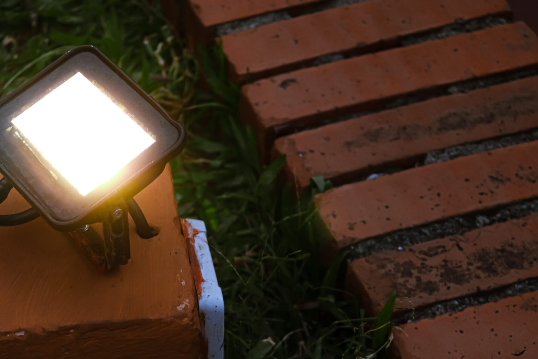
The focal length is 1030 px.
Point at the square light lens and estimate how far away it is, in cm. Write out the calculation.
Pixel: (83, 132)
Edges: (28, 107), (133, 158)
Size in pixels = √((133 − 28)² + (158 − 107)²) = 117 px
Physical size ≈ 6.5 cm
Distance = focal length × physical size / size in pixels = 1030 × 6.5 / 117 = 57.2 cm
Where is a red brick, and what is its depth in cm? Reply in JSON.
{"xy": [359, 26], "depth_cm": 77.5}
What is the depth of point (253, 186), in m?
0.760
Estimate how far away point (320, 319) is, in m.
0.716
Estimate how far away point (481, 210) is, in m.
0.696
